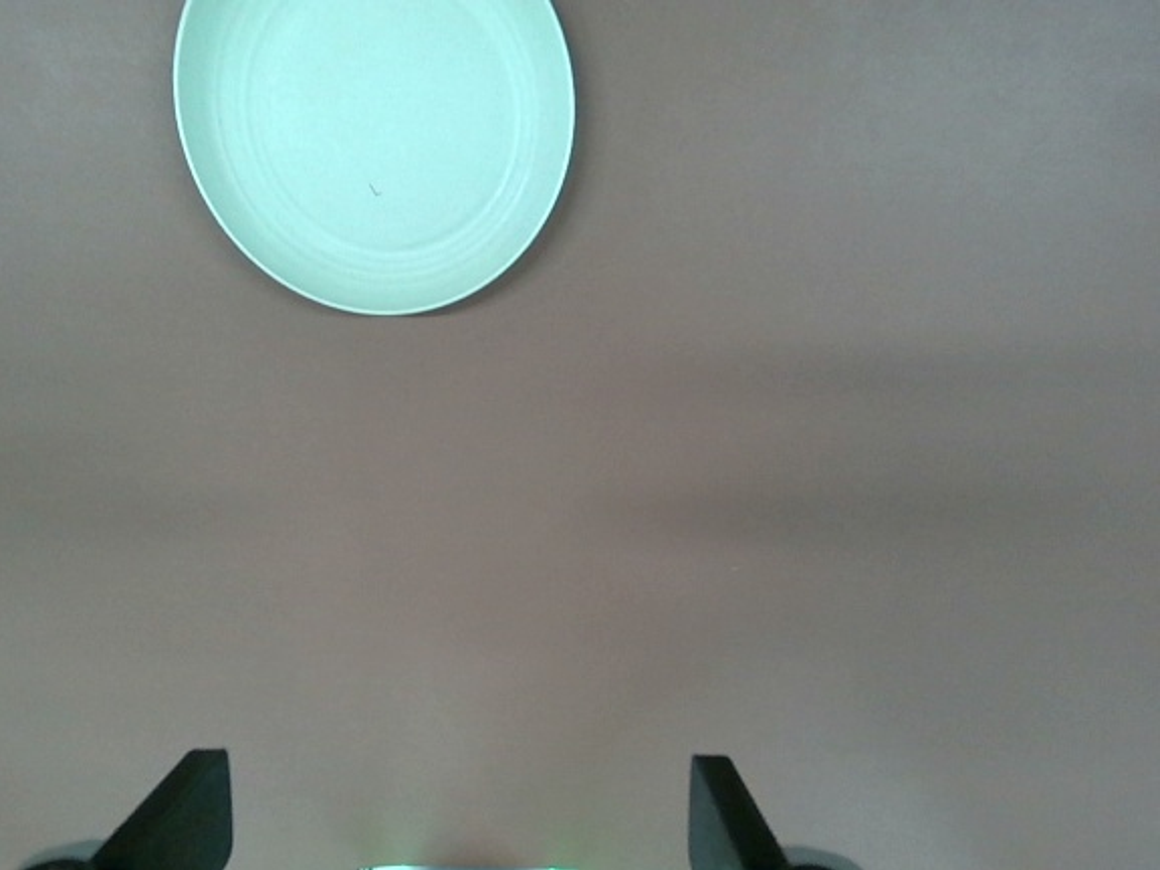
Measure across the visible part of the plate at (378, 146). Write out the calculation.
Physical span ≈ 22.1 cm
Opposite edges: (188, 157), (567, 157)
Apparent span = 567 − 188 = 379 px
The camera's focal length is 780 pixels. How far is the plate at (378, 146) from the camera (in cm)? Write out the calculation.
Depth = focal length × physical span / apparent span = 780 × 22.1 / 379 = 45.5 cm
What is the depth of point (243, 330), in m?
0.510
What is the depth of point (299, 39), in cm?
44.4
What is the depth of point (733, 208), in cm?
48.4
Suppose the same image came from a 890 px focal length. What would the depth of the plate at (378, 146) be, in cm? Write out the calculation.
Depth = focal length × physical span / apparent span = 890 × 22.1 / 379 = 51.9 cm
